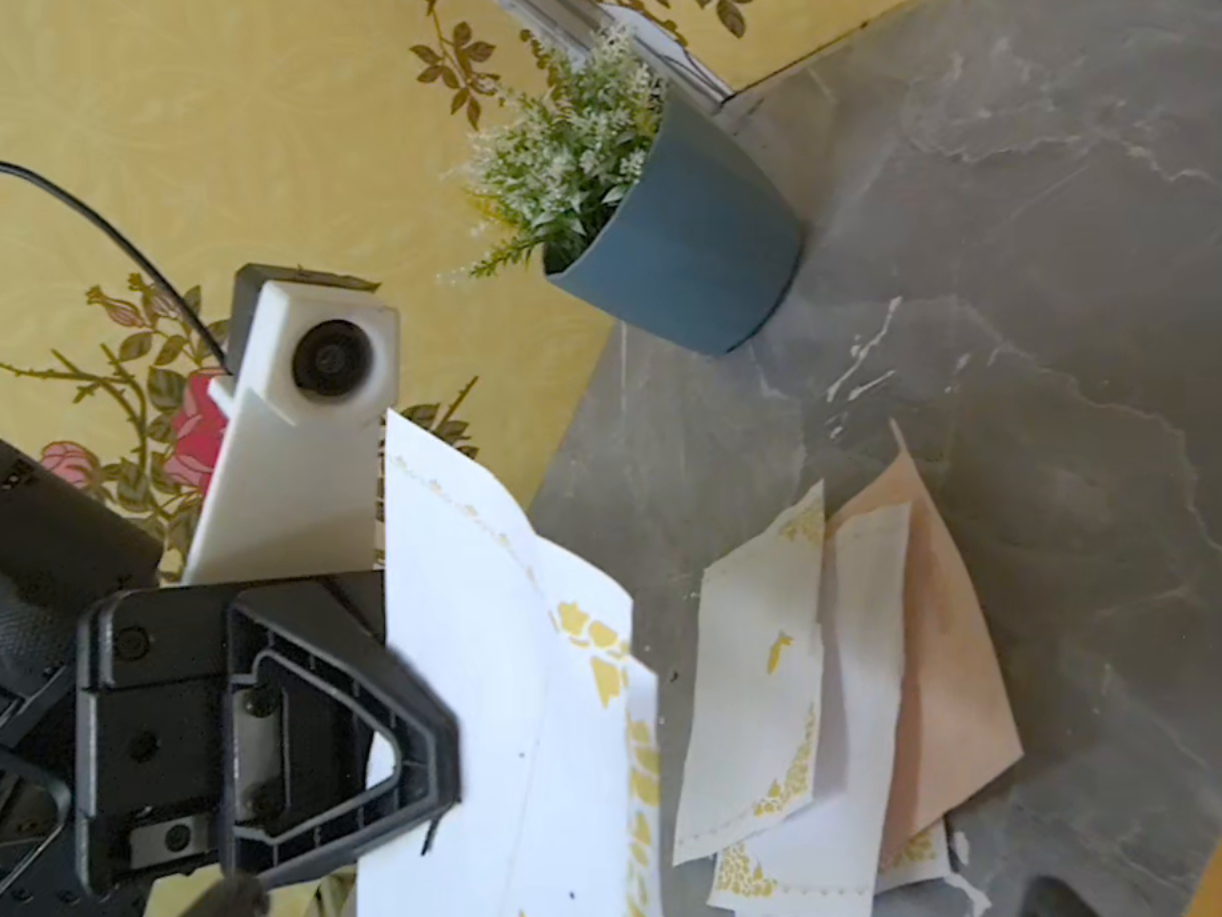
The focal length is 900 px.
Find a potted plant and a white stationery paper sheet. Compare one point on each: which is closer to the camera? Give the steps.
Potted plant: at (609, 184), depth ≈ 50.6 cm
White stationery paper sheet: at (752, 745), depth ≈ 38.1 cm
Comparison: 38.1 < 50.6
Closer: white stationery paper sheet
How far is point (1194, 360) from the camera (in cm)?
30.2
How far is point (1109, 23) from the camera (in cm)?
41.9
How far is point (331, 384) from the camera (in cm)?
22.3
